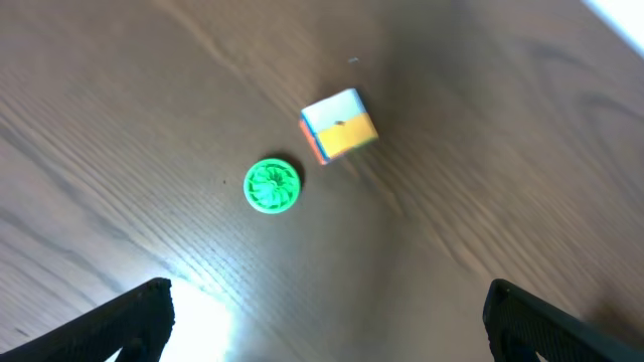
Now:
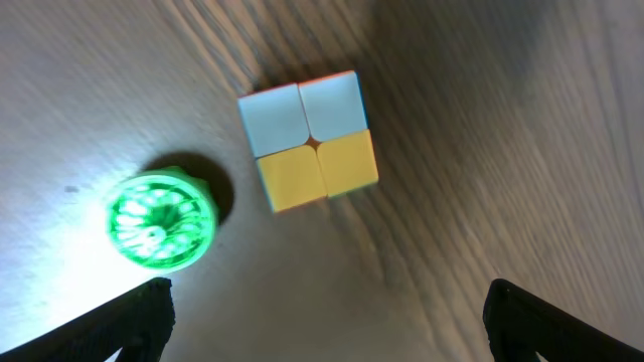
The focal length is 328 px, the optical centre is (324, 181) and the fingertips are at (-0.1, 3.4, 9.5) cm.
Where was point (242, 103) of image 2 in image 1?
[304, 110]
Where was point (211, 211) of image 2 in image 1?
[296, 174]
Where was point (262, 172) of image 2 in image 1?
[319, 139]
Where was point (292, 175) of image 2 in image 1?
[332, 139]
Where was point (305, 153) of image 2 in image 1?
[337, 127]
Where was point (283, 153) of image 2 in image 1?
[327, 129]
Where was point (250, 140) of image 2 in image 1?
[310, 126]
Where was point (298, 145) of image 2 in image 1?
[333, 125]
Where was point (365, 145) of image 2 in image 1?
[365, 119]
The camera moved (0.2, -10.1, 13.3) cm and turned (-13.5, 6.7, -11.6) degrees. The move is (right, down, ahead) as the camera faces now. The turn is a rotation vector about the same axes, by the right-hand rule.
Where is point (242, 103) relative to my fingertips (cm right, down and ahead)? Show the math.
Match in image 1: (304, 110)
Lens distortion: small
With the camera's turn undone = (304, 110) rotated by (13.5, -6.7, 11.6) degrees = (286, 15)
Parallax in y = 15 - 103 = -88 px
Pixels from centre = 15 - 181 = -166 px
Depth = (focal length * move down - pixels from centre * move ahead) / parallax = (328 * (-10.1) - (-166) * 13.3) / (-88) = (-3312.8 - (-2207.8)) / (-88) = -1105 / (-88) = 12.6 cm
Right of the camera = (x - centre x) * depth / focal length = (242 - 324) * 12.6 / 328 = -3.2 cm
Down from the camera = (y - centre y) * depth / focal length = (103 - 181) * 12.6 / 328 = -3.0 cm
Offset = (right, down, depth) - fingertips = (-3.2, -3.0, 12.6) - (-0.1, 3.4, 9.5) = (-3.1, -6.4, 3.1) cm
Would closing now pinch that exact spot? no
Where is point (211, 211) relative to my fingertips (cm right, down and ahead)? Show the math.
Match in image 1: (296, 174)
Lens distortion: small
With the camera's turn undone = (296, 174) rotated by (13.5, -6.7, 11.6) degrees = (265, 85)
Parallax in y = 85 - 211 = -126 px
Pixels from centre = 85 - 181 = -96 px
Depth = (focal length * move down - pixels from centre * move ahead) / parallax = (328 * (-10.1) - (-96) * 13.3) / (-126) = (-3312.8 - (-1276.8)) / (-126) = -2036 / (-126) = 16.2 cm
Right of the camera = (x - centre x) * depth / focal length = (211 - 324) * 16.2 / 328 = -5.6 cm
Down from the camera = (y - centre y) * depth / focal length = (211 - 181) * 16.2 / 328 = 1.5 cm
Offset = (right, down, depth) - fingertips = (-5.6, 1.5, 16.2) - (-0.1, 3.4, 9.5) = (-5.5, -1.9, 6.7) cm
Would closing now pinch that exact spot? no
